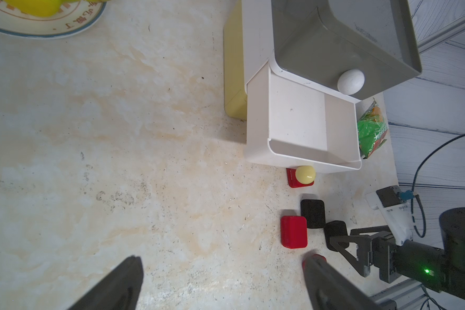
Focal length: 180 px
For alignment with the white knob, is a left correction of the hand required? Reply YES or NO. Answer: NO.
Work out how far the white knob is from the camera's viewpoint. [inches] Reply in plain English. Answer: I'd say 9 inches.
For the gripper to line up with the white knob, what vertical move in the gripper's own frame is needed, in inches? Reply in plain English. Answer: Roughly 3 inches up.
